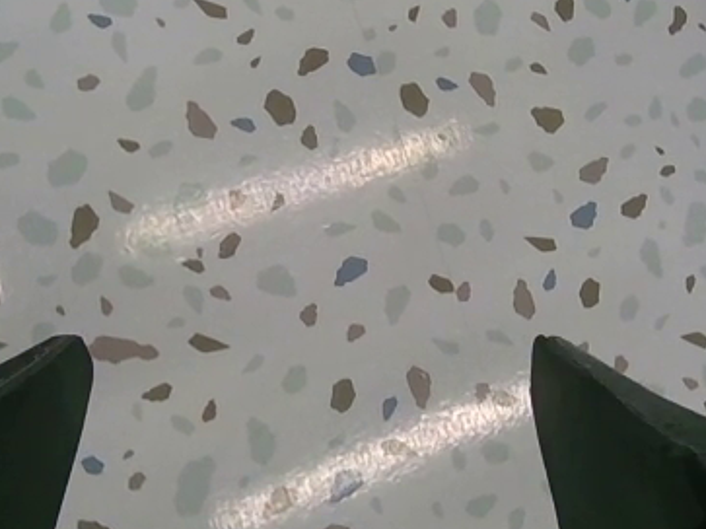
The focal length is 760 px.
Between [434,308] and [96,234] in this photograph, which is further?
[434,308]

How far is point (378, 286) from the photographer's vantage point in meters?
0.381

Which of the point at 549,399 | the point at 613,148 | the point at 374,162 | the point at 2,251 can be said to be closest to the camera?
the point at 549,399

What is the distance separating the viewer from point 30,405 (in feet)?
0.394

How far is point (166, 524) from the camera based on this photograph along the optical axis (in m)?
0.347

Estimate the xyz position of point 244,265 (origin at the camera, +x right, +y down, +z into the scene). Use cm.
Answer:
(-5.2, 0.0, 36.5)

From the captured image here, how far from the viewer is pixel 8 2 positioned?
13.73 inches

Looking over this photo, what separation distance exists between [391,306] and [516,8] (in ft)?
0.593

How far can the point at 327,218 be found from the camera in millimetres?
378

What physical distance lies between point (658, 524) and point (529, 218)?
0.323m

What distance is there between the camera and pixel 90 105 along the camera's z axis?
1.161ft

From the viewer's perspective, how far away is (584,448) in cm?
11.8

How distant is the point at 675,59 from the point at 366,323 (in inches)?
9.58

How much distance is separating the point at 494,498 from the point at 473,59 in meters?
0.229

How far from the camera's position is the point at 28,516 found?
0.393ft

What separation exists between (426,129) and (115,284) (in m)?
0.174

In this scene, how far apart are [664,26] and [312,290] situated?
0.262 metres

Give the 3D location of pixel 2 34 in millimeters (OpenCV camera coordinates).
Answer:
(-164, -108, 347)

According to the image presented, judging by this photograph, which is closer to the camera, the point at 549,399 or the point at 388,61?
the point at 549,399

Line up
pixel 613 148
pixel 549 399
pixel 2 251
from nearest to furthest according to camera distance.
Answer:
pixel 549 399 → pixel 2 251 → pixel 613 148

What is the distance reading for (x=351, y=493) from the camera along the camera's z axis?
36.8 cm

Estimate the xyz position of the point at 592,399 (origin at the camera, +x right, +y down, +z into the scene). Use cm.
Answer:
(3.6, 2.0, 11.4)
